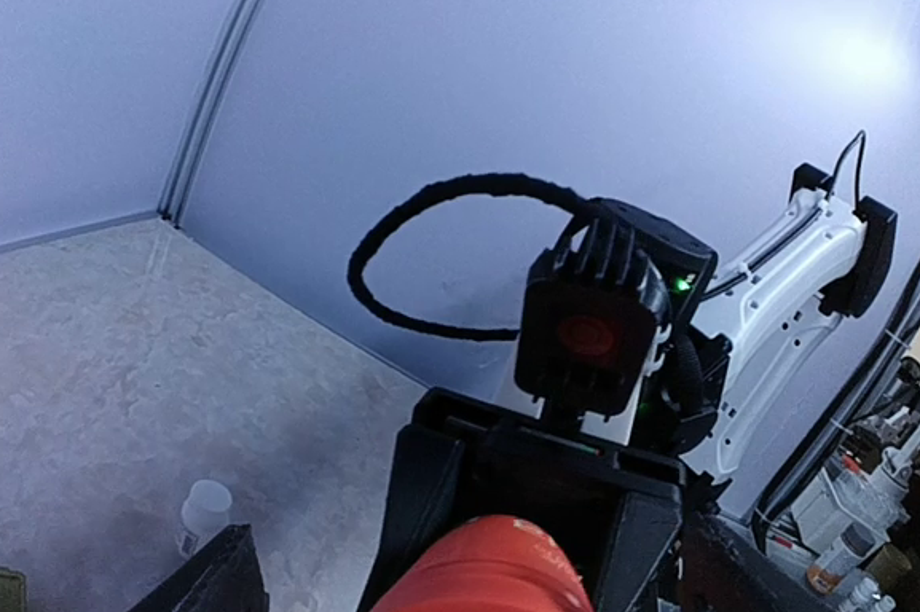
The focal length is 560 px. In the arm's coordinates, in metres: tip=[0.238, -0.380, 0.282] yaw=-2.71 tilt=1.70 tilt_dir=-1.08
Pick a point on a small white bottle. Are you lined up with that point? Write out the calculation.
Small white bottle: pixel (209, 502)
Going straight down, the gripper lands at: (470, 556)
Gap right in the image: about -0.081 m
Gap up in the image: about 0.181 m
Image right, in the arm's axes = (cos(yaw), sin(yaw)) = (cos(-2.71), sin(-2.71)) = (-0.908, -0.418)
Image up, in the arm's axes = (-sin(yaw), cos(yaw)) = (0.418, -0.908)
Move = gap right * image right + gap up * image up = -0.081 * (-0.908, -0.418) + 0.181 * (0.418, -0.908) = (0.149, -0.130) m
New position = tip + move = (0.238, -0.380) + (0.149, -0.130) = (0.387, -0.510) m
Length of the move = sqrt(0.149^2 + (-0.130)^2) = 0.198 m
Lined up (within 0.02 m)? 0.198 >= 0.02, so no
